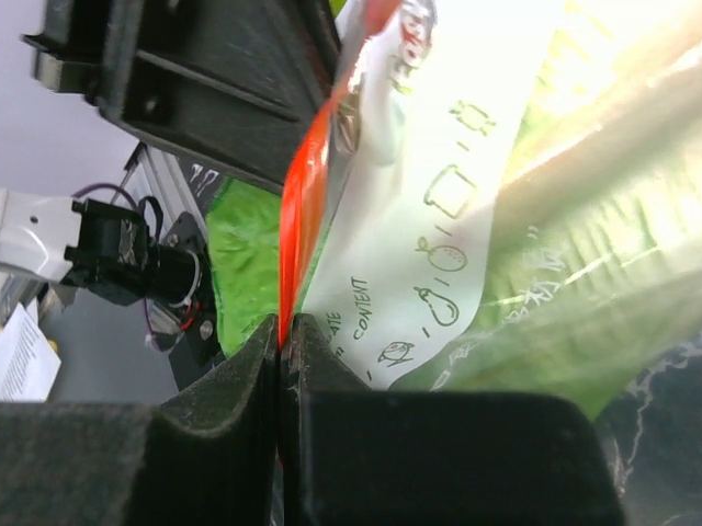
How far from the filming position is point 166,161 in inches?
26.05

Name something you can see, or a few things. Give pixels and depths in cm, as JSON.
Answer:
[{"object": "zipper strip", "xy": [301, 209], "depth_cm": 12.4}]

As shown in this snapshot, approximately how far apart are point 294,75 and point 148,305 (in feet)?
1.708

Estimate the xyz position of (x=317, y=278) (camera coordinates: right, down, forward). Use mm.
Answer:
(-9, 4, 126)

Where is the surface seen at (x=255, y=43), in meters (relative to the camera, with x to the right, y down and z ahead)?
(-0.027, -0.062, 0.133)

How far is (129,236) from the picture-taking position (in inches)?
17.15

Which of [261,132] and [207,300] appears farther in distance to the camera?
[207,300]

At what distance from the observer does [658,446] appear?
239 millimetres

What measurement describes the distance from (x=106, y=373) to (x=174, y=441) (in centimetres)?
66.2

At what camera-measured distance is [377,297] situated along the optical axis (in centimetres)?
12.5

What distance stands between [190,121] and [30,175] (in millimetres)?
676

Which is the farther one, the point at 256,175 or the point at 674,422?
the point at 674,422

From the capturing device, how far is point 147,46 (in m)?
0.128

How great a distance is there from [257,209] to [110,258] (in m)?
0.319

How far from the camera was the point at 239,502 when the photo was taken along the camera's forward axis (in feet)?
0.220

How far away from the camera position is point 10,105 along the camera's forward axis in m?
0.592

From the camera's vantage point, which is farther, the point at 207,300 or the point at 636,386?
the point at 207,300

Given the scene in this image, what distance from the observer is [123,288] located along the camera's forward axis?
439mm
